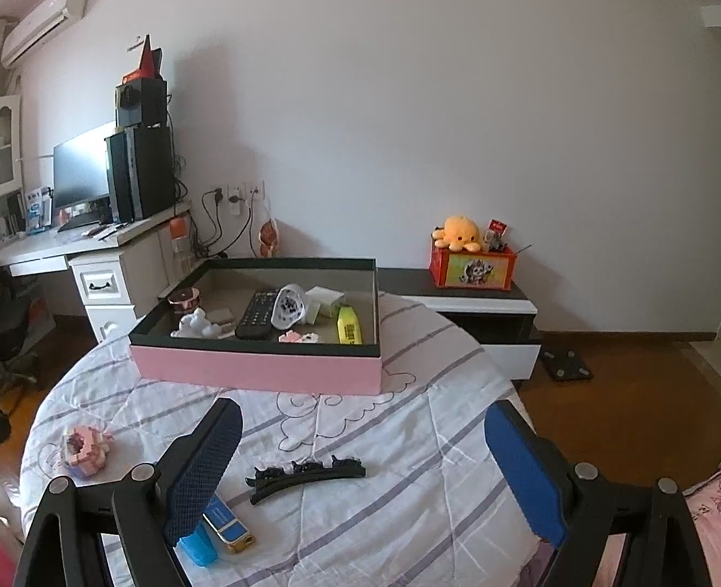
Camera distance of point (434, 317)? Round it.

18 in

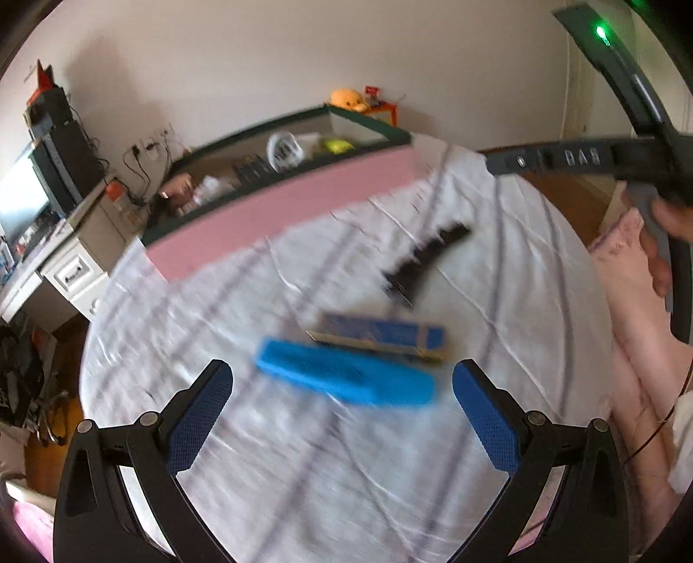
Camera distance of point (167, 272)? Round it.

9 in

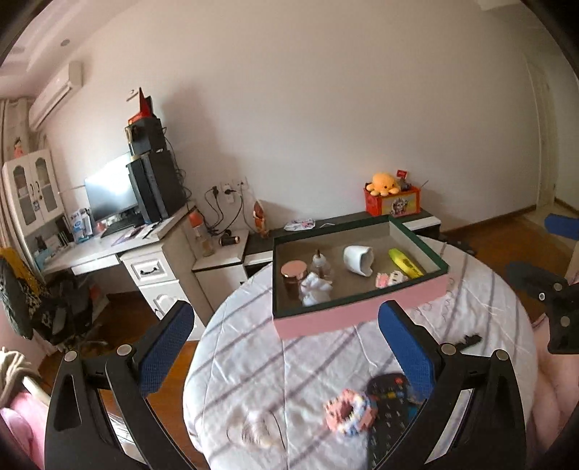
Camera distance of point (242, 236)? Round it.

53 in

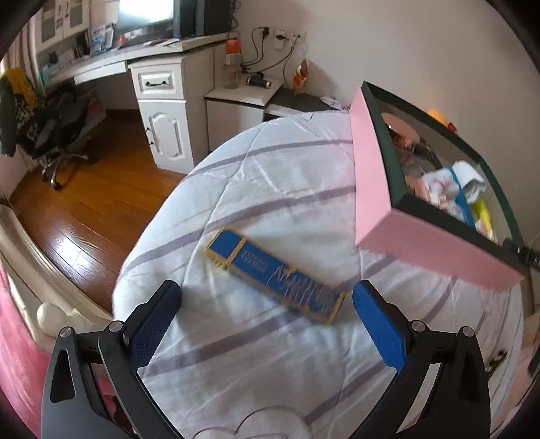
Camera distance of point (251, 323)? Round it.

4 in

